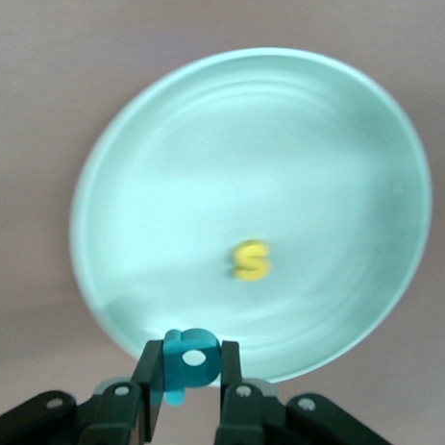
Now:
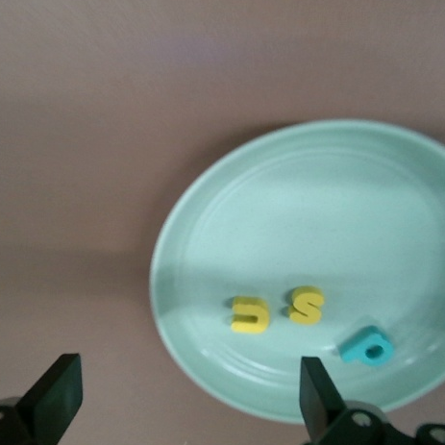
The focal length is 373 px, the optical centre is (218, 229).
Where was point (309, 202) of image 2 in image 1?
[225, 153]
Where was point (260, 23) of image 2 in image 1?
out of view
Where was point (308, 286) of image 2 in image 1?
[247, 242]
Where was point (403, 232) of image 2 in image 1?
[323, 163]
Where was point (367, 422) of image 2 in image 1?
on the gripper
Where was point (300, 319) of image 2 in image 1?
[249, 275]
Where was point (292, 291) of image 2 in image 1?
[233, 250]
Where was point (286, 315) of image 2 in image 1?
[233, 277]
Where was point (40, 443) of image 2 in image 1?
on the gripper
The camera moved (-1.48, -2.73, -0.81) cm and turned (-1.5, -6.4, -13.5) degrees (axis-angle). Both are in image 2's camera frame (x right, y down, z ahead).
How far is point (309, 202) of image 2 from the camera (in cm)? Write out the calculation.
Match in image 1: (225, 153)
Lens distortion: small
Without the rotation = (225, 153) rotated by (1.5, 6.4, 13.5) degrees = (286, 151)
Shift in y = 151 − 202 = -51 px
Pixels from centre = 151 − 229 = -78 px
Depth = (focal length × move down − pixels from centre × move ahead) ÷ shift = (373 × (-2.73) − (-78) × (-0.81)) ÷ (-51) = (-1018.29 − 63.18) ÷ (-51) = -1081.47 ÷ (-51) = 21.2 cm
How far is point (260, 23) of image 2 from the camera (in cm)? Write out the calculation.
Match in image 1: out of view, so can't triangulate
Depth ≈ 18.2 cm
